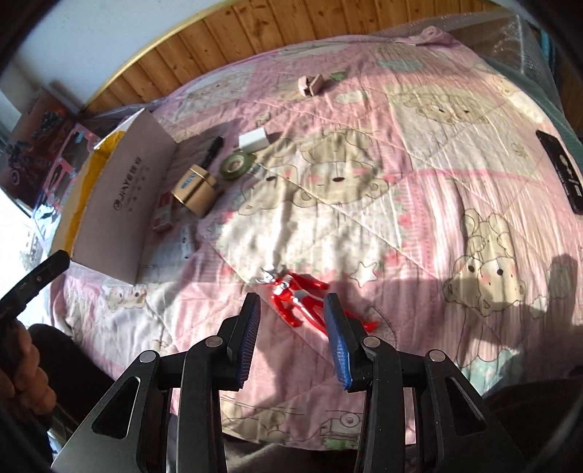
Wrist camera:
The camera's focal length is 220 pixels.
(1) Point (345, 142) or point (409, 255): which one is farther away from the camera?
Solution: point (345, 142)
(2) which one closer to camera, point (169, 80) or point (403, 222)?
Solution: point (403, 222)
(3) Which one is closer up, point (382, 117) or point (130, 389)?
Solution: point (130, 389)
(4) Let me know the depth of point (203, 238). Roughly is fine. Say it as you would aloud.
Solution: eleven inches
(5) Quick check: how far is point (203, 238) from point (130, 389)? Roughly is fine. Say it as you would aloud.
Solution: ten inches
